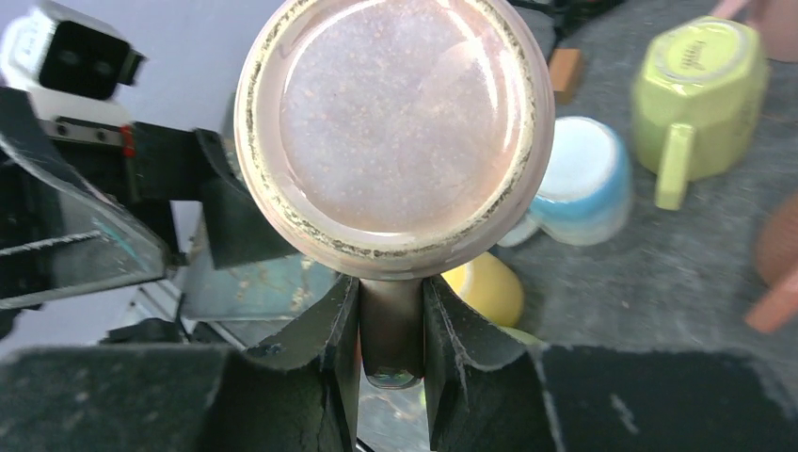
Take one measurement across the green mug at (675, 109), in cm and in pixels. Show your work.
Actual span ≈ 8.9 cm
Edges: (632, 98), (754, 129)
Span in pixels = √((754 − 632)² + (129 − 98)²) = 126 px
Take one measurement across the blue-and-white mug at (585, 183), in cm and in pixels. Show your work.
Actual span ≈ 10.5 cm
Edges: (558, 241), (611, 129)
Span in pixels = √((611 − 558)² + (241 − 129)²) = 124 px
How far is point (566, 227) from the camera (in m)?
0.33
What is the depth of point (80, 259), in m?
0.18
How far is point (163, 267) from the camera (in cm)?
16.3
